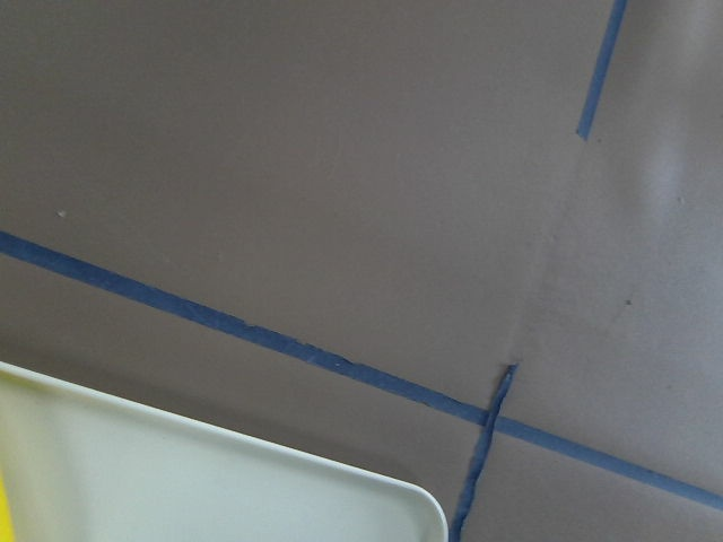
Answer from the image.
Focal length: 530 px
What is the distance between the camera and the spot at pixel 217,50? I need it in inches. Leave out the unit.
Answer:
11.6
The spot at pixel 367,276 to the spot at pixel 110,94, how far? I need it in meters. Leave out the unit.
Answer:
0.170
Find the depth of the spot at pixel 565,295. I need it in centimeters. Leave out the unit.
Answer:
35.3
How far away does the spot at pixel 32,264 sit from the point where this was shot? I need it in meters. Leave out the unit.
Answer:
0.259
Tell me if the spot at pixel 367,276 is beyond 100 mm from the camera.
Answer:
Yes.
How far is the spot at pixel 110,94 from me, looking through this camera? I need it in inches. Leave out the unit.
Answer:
10.9
